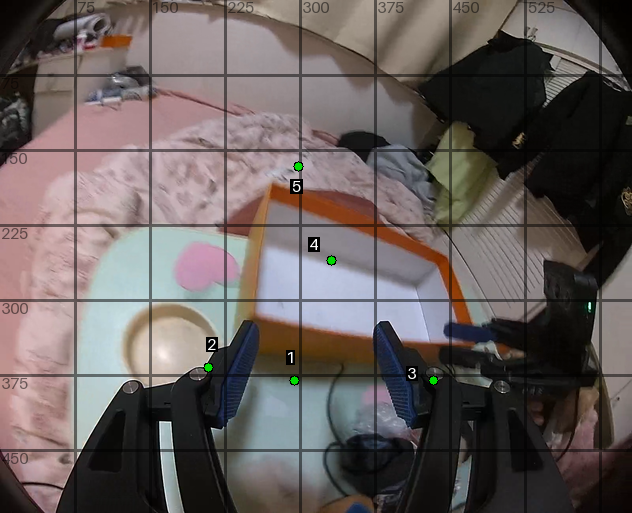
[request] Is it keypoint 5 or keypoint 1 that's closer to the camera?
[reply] Keypoint 1, by the look of it.
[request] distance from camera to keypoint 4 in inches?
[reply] It's about 10.7 inches away.
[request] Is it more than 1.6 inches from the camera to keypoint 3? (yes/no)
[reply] Yes
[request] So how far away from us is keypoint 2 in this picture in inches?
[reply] The depth is 3.1 inches.
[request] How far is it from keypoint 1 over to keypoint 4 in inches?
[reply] Somewhere around 5.5 inches.
